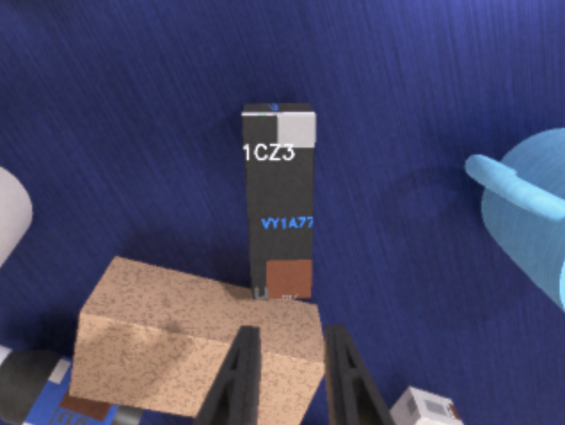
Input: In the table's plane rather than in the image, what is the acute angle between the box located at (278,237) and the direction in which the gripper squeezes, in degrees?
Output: 90
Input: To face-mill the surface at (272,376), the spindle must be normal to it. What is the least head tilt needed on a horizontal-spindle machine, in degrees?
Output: 90
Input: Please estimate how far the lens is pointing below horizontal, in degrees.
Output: 67
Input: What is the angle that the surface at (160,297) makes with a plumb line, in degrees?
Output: 0
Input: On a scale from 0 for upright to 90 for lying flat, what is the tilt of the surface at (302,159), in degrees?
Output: 89
